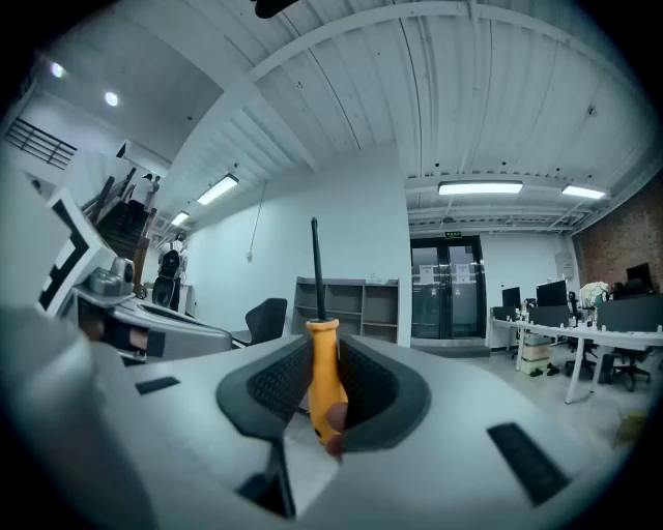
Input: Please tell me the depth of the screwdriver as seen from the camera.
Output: Close to 10 cm.
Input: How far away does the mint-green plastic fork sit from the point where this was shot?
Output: I can't tell, because I don't see any mint-green plastic fork.
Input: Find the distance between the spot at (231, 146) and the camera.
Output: 159 cm.
